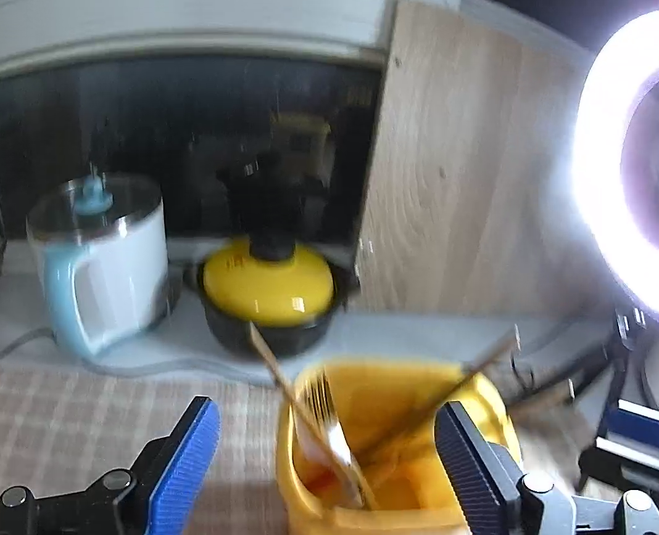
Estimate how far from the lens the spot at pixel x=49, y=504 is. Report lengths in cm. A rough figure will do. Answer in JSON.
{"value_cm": 6}
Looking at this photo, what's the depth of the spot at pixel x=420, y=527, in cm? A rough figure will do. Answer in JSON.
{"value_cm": 15}
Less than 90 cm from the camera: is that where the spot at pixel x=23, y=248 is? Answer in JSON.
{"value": true}
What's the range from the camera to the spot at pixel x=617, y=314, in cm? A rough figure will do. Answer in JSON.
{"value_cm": 27}
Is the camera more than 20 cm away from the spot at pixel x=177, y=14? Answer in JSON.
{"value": true}
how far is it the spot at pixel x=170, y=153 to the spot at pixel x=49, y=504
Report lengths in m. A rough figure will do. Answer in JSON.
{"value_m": 0.51}
